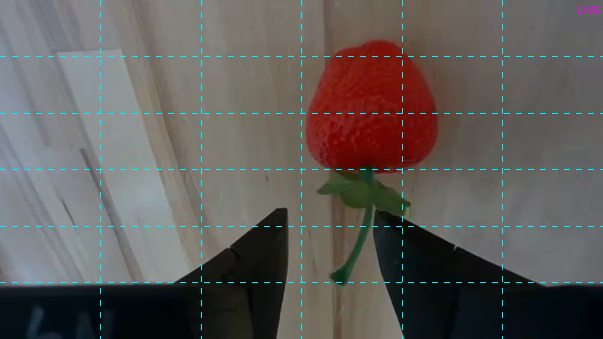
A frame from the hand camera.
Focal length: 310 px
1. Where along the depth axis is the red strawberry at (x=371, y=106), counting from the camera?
The depth at the red strawberry at (x=371, y=106) is 0.084 m.
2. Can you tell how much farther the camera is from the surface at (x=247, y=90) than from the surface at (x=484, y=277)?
Subtracting the depth of the surface at (x=484, y=277) from that of the surface at (x=247, y=90) gives 0.066 m.
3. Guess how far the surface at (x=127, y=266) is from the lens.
The depth of the surface at (x=127, y=266) is 0.214 m.
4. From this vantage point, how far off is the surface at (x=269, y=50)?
Looking through the camera, the surface at (x=269, y=50) is about 0.117 m away.
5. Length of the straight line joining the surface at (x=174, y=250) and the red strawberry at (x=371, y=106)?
Measured point to point, the surface at (x=174, y=250) and the red strawberry at (x=371, y=106) are 0.159 m apart.
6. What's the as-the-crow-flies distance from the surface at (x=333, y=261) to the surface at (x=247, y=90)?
From the surface at (x=333, y=261) to the surface at (x=247, y=90) it is 0.092 m.
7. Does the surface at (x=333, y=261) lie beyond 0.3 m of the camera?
No.
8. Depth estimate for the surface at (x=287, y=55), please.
From the viewpoint of this photo, the surface at (x=287, y=55) is 0.115 m away.
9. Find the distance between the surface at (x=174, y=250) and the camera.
The camera sees the surface at (x=174, y=250) at a depth of 0.189 m.
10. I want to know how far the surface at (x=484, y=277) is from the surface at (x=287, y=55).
Going straight from the surface at (x=484, y=277) to the surface at (x=287, y=55) covers 0.095 m.
